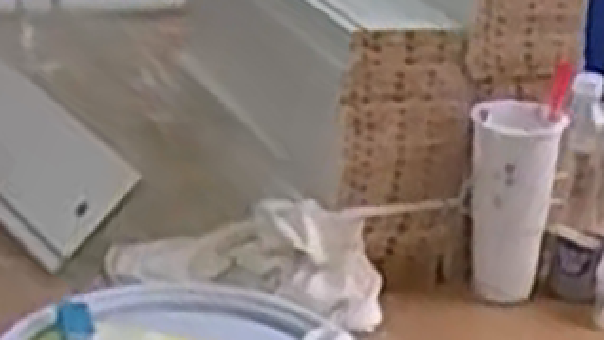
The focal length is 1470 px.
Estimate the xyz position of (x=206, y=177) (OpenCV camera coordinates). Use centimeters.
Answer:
(-11.4, 0.9, 177.9)

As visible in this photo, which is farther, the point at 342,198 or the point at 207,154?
the point at 207,154

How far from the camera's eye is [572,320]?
140.9 cm

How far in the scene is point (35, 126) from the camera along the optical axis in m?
1.49

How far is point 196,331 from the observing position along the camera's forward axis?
1298 mm

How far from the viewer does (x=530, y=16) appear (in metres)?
1.37

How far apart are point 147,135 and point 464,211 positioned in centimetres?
54.5

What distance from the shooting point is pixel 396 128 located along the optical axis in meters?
1.38

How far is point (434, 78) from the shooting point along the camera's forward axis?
1.38m

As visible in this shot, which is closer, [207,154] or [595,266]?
[595,266]

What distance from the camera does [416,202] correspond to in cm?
140.9

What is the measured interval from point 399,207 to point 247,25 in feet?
1.14

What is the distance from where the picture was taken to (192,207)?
70.07 inches

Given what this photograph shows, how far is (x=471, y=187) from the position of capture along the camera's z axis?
4.554 feet

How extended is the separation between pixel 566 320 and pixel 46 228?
0.51 m

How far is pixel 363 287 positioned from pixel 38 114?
385mm

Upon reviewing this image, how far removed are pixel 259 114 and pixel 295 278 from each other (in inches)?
14.36

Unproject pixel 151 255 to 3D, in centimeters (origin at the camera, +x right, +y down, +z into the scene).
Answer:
(-14.1, 8.0, 140.1)

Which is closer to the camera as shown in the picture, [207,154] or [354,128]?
[354,128]

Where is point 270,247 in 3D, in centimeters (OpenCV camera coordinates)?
(-2.8, 7.1, 134.9)

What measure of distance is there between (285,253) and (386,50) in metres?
0.21
